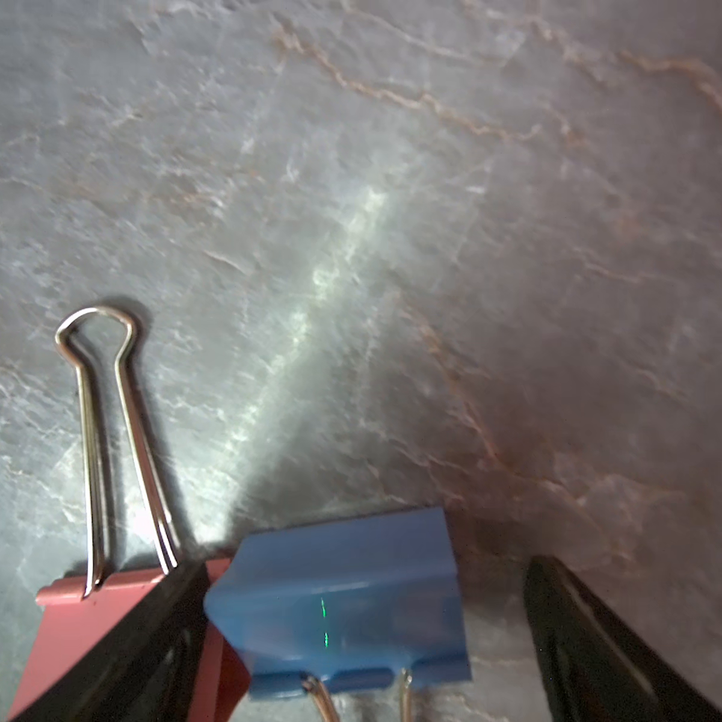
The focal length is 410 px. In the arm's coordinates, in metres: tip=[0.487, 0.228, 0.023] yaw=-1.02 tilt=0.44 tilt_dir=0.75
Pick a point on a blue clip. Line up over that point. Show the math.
Blue clip: pixel (342, 598)
Going straight down, the gripper lands at: (363, 587)
Offset right in the picture ≈ -0.003 m
Offset up in the picture ≈ 0.005 m (measured parallel to the ground, though from here the point appears below the landing spot)
Picture right, in the arm's axes = (cos(yaw), sin(yaw)) = (cos(-1.02), sin(-1.02)) = (0.523, -0.852)
Picture up, in the arm's axes = (-sin(yaw), cos(yaw)) = (0.852, 0.523)
Move = offset right × picture right + offset up × picture up = -0.003 × (0.523, -0.852) + 0.005 × (0.852, 0.523) = (0.003, 0.005) m
New position = tip + move = (0.487, 0.228) + (0.003, 0.005) = (0.490, 0.233) m
Length of the move = √(0.003² + 0.005²) = 0.006 m
Already lined up (within 0.02 m)? 0.006 < 0.02, so yes
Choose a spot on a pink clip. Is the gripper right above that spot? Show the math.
Pink clip: pixel (85, 626)
Going straight down, the gripper lands at: (363, 587)
Offset right in the picture ≈ -0.069 m
Offset up in the picture ≈ -0.014 m
Picture right, in the arm's axes = (cos(yaw), sin(yaw)) = (cos(-1.02), sin(-1.02)) = (0.523, -0.852)
Picture up, in the arm's axes = (-sin(yaw), cos(yaw)) = (0.852, 0.523)
Move = offset right × picture right + offset up × picture up = -0.069 × (0.523, -0.852) + (-0.014) × (0.852, 0.523) = (-0.048, 0.051) m
New position = tip + move = (0.487, 0.228) + (-0.048, 0.051) = (0.439, 0.279) m
Length of the move = √((-0.048)² + 0.051²) = 0.070 m
Lined up (within 0.02 m)? 0.070 ≥ 0.02, so no
